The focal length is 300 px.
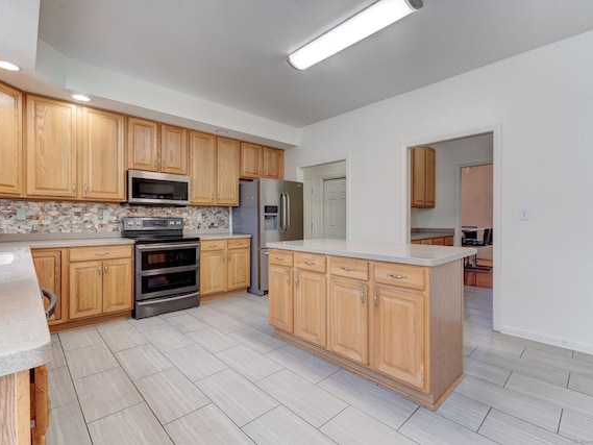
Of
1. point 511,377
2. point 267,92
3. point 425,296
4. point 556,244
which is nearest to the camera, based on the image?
point 425,296

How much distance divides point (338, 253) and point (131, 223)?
271 cm

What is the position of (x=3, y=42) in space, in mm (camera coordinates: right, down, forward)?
(-1956, -1204, 1982)

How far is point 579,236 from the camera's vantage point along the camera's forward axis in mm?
2508

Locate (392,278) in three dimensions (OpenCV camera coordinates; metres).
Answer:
(0.60, 0.35, 1.88)

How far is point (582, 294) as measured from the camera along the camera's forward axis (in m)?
2.50

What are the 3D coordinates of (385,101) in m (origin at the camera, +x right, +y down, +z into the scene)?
(1.12, -1.53, 3.79)

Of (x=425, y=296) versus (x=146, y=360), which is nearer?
(x=425, y=296)

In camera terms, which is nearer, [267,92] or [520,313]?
[520,313]

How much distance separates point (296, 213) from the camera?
4.73m

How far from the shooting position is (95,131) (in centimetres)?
325

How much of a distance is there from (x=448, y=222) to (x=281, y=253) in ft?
13.7

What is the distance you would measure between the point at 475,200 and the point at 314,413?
8.34 metres

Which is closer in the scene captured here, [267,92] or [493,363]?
[493,363]

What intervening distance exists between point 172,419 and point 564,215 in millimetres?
3340

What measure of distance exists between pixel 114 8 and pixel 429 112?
10.1 feet

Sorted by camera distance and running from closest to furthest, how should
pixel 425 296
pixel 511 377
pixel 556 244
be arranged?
pixel 425 296 < pixel 511 377 < pixel 556 244

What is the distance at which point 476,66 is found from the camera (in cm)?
298

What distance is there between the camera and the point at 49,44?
2.53 metres

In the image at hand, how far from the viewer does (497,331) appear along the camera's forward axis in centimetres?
291

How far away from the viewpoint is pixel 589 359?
2363 millimetres

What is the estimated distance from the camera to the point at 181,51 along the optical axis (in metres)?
2.67

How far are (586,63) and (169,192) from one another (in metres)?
4.32
